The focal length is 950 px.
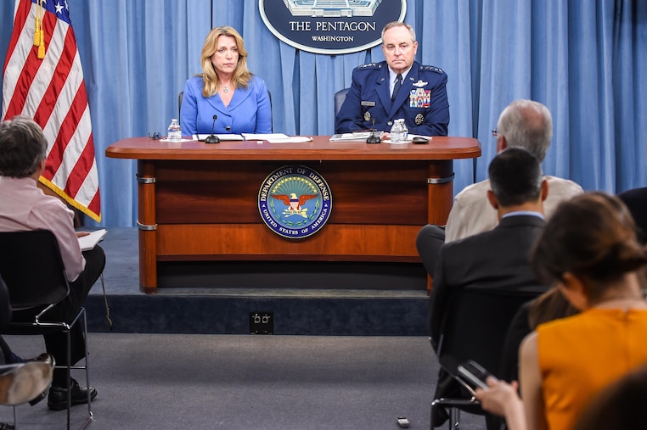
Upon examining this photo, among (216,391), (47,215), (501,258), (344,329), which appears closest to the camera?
(501,258)

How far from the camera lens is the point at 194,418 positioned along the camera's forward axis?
369cm

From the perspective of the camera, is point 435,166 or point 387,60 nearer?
point 435,166

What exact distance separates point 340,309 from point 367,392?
0.75 m

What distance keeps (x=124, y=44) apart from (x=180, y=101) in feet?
4.11

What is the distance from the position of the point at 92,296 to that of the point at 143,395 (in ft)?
3.25

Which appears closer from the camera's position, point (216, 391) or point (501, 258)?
point (501, 258)

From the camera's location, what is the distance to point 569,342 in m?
1.60

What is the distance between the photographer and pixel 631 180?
678 cm

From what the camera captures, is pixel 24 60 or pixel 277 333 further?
pixel 24 60

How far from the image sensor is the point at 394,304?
4.69m

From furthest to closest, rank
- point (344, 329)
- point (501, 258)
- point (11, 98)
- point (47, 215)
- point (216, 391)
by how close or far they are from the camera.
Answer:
1. point (11, 98)
2. point (344, 329)
3. point (216, 391)
4. point (47, 215)
5. point (501, 258)

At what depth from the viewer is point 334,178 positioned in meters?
4.58

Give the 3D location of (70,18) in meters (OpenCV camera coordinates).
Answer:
(-1.75, -1.37, 6.53)

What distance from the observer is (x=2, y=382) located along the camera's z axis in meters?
2.31

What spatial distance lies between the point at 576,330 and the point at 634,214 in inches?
70.8

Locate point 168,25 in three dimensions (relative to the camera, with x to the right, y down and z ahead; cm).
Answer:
(-108, -133, 661)

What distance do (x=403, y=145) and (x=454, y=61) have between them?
2.13 metres

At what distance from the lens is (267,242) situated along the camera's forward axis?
15.2 ft

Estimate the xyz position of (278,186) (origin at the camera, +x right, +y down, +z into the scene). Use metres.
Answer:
(-0.22, -0.14, 4.56)

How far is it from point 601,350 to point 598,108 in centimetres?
531

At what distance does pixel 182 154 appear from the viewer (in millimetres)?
4404

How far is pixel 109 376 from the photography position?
4.17 meters
